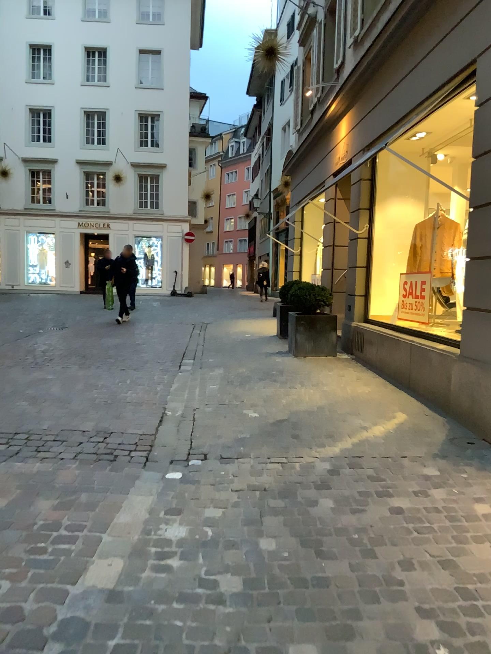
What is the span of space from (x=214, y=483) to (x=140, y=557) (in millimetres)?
875

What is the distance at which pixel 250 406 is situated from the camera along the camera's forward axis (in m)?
4.78

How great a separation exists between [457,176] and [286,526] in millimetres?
3190

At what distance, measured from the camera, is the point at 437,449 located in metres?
3.73

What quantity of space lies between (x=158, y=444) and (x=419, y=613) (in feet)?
7.11

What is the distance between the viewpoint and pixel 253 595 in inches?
81.6

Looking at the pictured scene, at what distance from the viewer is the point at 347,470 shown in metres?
3.36

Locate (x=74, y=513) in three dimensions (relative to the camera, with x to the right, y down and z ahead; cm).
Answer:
(-83, 95, 266)

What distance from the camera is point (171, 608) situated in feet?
6.50

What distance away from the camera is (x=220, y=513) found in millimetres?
2762

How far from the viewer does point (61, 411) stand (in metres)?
4.40

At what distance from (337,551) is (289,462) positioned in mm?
1113

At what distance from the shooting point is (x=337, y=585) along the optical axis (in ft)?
7.03

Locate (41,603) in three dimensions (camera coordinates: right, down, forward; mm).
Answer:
(-737, 1027, 1974)

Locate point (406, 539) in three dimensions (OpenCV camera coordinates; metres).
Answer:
(0.74, 1.00, 2.49)

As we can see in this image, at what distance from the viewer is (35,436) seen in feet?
12.4
